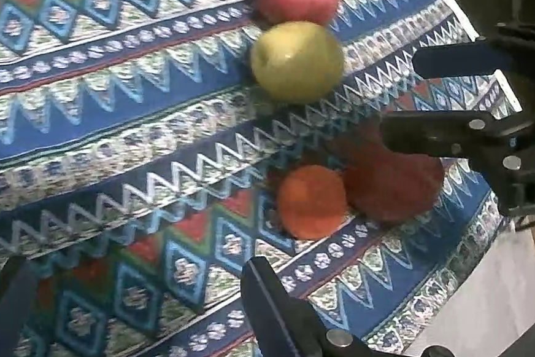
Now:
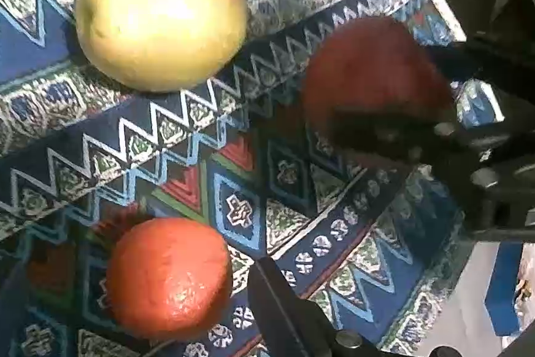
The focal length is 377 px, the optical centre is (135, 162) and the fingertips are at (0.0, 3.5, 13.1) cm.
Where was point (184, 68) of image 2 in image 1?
[311, 89]
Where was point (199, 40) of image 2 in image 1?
[317, 73]
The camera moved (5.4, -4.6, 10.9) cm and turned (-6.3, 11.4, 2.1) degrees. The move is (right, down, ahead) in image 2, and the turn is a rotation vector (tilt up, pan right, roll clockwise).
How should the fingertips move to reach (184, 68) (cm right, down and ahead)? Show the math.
In image 1: (311, 89)
Lens distortion: too large to triangulate
Estimated depth ≈ 14.3 cm
Right of the camera = (x − centre x) × depth / focal length = (184 − 135) × 14.3 / 377 = 1.9 cm
Down from the camera = (y − centre y) × depth / focal length = (68 − 162) × 14.3 / 377 = -3.6 cm
From the fingertips = (right, down, depth) − fingertips = (1.9, -3.6, 14.3) − (0.0, 3.5, 13.1) = (1.9, -7.1, 1.2) cm
Between the fingers? no
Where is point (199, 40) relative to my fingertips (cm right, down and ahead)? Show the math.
In image 1: (317, 73)
Lens distortion: too large to triangulate
Estimated depth ≈ 13.7 cm
Right of the camera ≈ 2.4 cm
Down from the camera ≈ -4.6 cm
From the fingertips = (right, down, depth) − fingertips = (2.4, -4.6, 13.7) − (0.0, 3.5, 13.1) = (2.4, -8.1, 0.6) cm
Between the fingers? no
